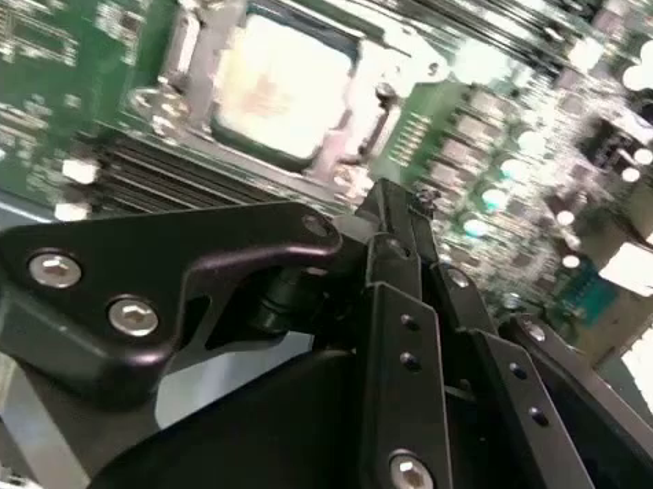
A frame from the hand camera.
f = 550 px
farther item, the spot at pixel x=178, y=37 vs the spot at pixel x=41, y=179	The spot at pixel x=41, y=179
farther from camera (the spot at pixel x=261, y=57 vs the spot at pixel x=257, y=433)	The spot at pixel x=261, y=57
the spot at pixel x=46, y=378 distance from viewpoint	6.9 cm
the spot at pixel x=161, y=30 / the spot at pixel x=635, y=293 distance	21.9 cm
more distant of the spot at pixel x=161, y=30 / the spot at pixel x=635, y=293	The spot at pixel x=635, y=293
